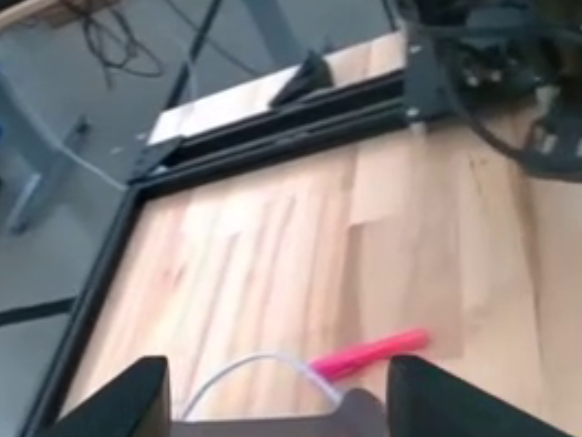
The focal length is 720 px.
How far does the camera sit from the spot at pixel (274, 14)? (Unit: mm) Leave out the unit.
2377

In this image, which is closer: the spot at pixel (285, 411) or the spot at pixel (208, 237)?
spot at pixel (285, 411)

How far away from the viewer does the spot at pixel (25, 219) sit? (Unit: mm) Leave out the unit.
2891

